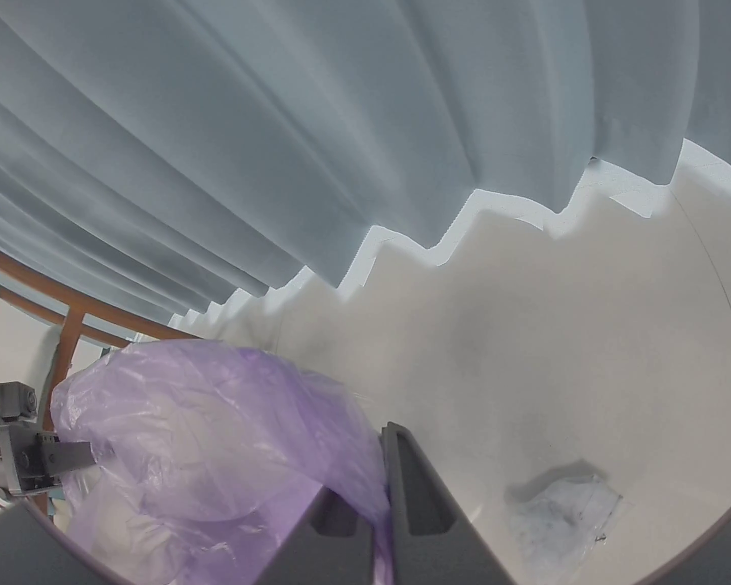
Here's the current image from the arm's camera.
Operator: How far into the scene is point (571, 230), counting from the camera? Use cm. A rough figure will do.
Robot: 32 cm
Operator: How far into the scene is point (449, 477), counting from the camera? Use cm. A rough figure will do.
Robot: 28 cm
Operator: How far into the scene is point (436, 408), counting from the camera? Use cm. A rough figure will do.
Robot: 33 cm
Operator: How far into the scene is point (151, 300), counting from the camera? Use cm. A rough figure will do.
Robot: 82 cm
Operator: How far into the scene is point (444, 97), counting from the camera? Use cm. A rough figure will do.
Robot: 29 cm
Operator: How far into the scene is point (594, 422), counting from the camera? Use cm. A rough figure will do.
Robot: 22 cm
